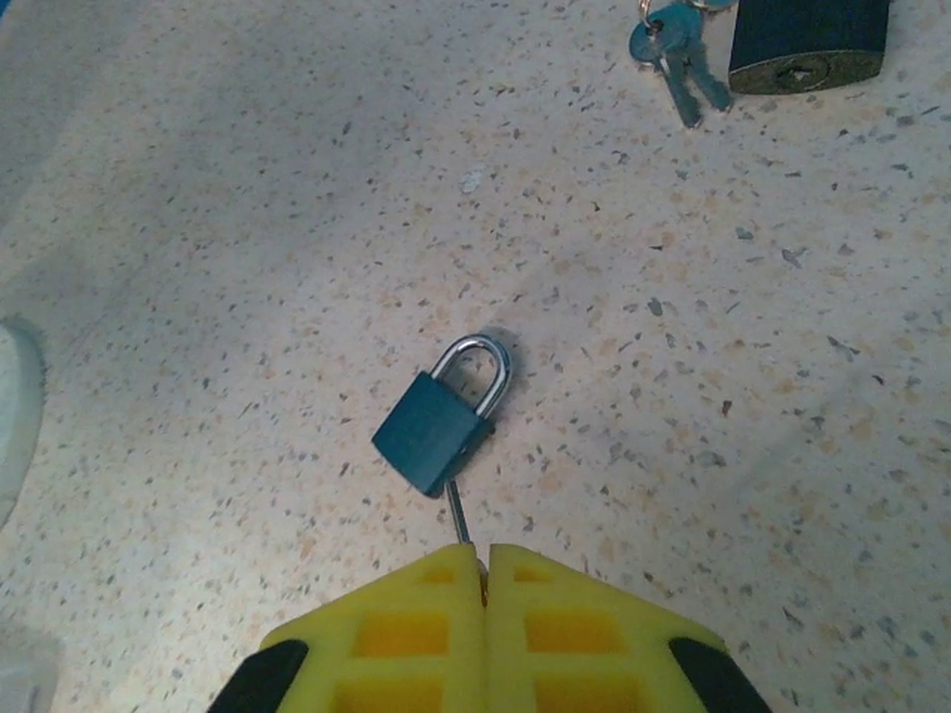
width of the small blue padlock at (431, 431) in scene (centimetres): 2.4
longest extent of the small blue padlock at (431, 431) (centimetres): 4.2
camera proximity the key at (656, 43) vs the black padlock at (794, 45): black padlock
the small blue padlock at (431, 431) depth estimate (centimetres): 14.8
